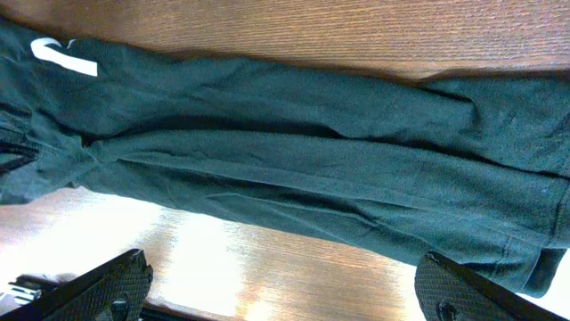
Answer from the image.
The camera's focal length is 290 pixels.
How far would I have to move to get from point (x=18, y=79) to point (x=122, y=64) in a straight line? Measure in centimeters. about 15.7 centimeters
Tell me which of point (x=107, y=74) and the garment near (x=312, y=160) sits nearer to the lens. the garment near (x=312, y=160)
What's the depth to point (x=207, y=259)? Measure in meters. about 0.378 meters
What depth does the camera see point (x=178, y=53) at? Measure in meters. about 0.290 meters
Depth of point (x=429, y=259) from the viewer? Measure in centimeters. about 8.8 centimeters
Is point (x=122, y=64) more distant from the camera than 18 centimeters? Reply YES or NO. YES
